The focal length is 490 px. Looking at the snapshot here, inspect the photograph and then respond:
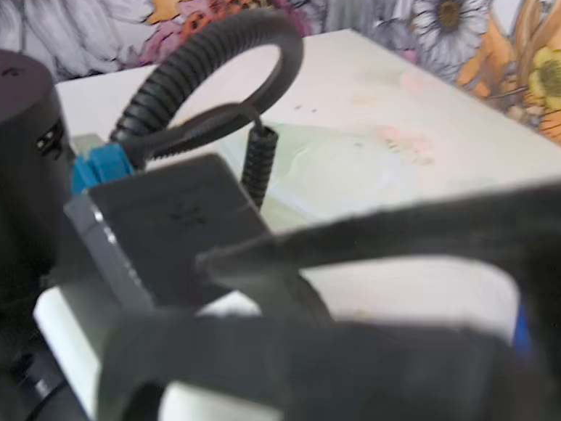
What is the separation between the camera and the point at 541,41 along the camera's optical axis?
20.50 inches

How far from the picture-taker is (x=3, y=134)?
144 mm

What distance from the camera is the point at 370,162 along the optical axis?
0.451 metres

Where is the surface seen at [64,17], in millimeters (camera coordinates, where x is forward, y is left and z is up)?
(610, 249, 208)

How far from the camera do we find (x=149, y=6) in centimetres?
64.8

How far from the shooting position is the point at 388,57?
0.639 metres

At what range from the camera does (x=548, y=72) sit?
1.713ft

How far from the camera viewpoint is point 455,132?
494mm

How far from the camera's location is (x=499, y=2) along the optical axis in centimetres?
55.6

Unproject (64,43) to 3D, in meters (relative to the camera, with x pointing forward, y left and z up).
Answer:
(0.624, 0.255, 0.184)

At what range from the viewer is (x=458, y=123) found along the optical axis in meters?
0.507
